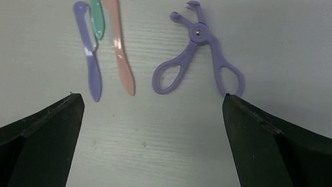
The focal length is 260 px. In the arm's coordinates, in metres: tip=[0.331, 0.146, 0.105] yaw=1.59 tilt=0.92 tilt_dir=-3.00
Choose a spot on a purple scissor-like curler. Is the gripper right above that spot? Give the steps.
Purple scissor-like curler: pixel (198, 33)
Where the gripper would land: (170, 91)
Gap right in the picture ≈ 0.028 m
Gap up in the picture ≈ 0.052 m
Picture right, in the arm's axes = (cos(yaw), sin(yaw)) = (cos(1.59), sin(1.59)) = (-0.019, 1.000)
Picture up, in the arm's axes = (-sin(yaw), cos(yaw)) = (-1.000, -0.019)
Move = gap right × picture right + gap up × picture up = 0.028 × (-0.019, 1.000) + 0.052 × (-1.000, -0.019) = (-0.053, 0.027) m
Goal = tip + move = (0.331, 0.146) + (-0.053, 0.027) = (0.278, 0.173) m
Distance to move = √((-0.053)² + 0.027²) = 0.059 m
Lined up (within 0.02 m)? 0.059 ≥ 0.02, so no
